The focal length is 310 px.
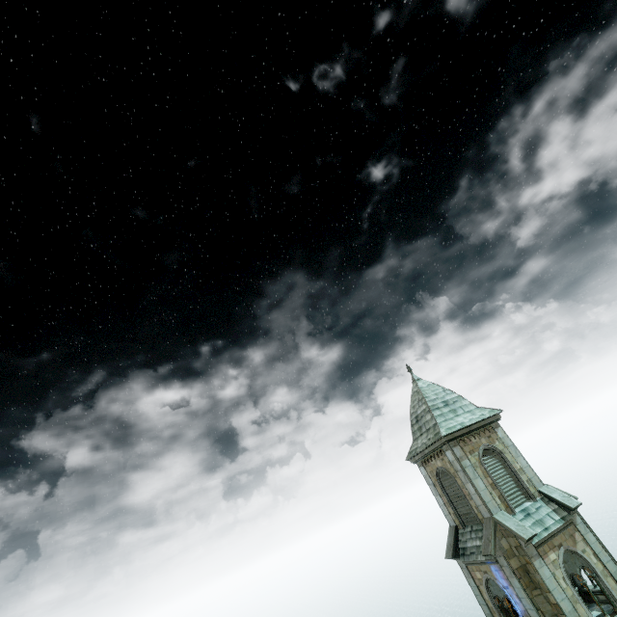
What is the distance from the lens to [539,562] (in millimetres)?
16547

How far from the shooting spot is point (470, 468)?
65.9ft

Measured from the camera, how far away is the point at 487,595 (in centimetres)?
1884

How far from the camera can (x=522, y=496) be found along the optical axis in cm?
1945

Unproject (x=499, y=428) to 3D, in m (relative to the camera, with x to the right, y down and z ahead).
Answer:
(13.83, 8.67, 22.30)

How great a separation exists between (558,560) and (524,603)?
9.50 feet

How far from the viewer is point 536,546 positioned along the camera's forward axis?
16.9 metres

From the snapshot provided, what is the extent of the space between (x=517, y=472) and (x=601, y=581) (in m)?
5.72

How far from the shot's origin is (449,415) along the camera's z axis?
22.8 m

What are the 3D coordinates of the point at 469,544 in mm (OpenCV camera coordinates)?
(10357, 15210, 19906)

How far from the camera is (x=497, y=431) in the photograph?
72.5 ft

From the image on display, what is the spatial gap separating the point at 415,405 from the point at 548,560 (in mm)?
11156

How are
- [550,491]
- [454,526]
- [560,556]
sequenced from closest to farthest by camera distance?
[560,556] < [550,491] < [454,526]

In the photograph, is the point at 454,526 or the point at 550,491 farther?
the point at 454,526

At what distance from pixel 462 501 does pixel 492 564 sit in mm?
3354

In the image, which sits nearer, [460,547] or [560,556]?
[560,556]

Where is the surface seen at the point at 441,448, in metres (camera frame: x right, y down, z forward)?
(9.24, 9.78, 21.52)

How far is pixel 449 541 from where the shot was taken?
21.2 meters

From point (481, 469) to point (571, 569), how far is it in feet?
19.1

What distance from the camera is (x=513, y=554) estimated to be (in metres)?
17.4

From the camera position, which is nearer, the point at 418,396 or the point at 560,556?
the point at 560,556

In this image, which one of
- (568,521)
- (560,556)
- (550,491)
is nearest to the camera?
(560,556)

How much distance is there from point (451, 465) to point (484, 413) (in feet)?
15.5
